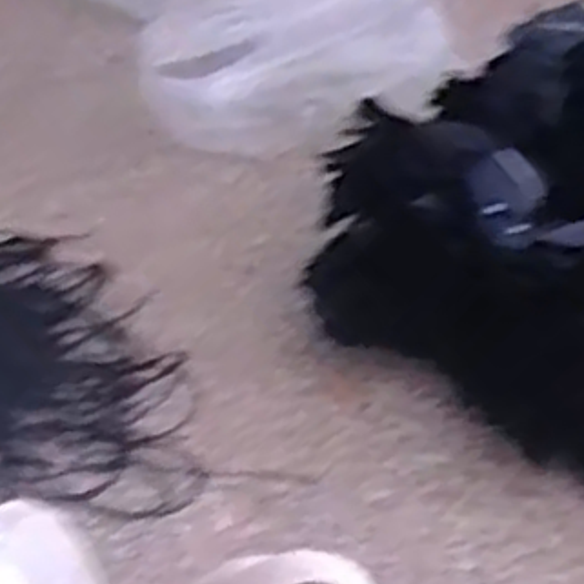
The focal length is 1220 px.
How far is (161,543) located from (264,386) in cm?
20.6

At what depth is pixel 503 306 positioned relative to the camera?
1.164 m

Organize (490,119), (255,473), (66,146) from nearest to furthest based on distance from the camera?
(255,473) → (490,119) → (66,146)

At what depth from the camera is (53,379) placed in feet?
4.029

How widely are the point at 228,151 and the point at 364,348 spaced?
0.323 metres

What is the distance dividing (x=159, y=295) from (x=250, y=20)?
1.247ft

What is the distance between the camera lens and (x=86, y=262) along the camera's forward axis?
1.360 metres

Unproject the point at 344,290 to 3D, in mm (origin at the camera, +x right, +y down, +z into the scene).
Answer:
(54, -2, 1256)

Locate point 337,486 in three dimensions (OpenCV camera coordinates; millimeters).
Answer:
(43, 184, 1160)

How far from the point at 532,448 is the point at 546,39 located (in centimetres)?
44.5

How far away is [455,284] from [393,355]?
4.35 inches

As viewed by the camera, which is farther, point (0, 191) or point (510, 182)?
point (0, 191)

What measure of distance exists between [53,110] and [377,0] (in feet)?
1.404

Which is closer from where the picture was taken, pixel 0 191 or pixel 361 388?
pixel 361 388

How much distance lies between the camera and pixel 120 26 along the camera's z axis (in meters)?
1.618

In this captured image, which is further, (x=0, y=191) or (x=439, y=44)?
(x=439, y=44)

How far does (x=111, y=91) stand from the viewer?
152.5cm

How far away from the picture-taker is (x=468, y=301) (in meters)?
1.183

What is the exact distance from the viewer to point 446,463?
117.9 cm

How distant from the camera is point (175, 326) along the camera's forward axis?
1294 millimetres

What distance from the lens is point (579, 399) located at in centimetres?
113.9

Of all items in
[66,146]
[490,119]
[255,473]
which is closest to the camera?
[255,473]

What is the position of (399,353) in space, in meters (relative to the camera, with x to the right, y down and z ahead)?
(0.109, 0.063, 1.242)
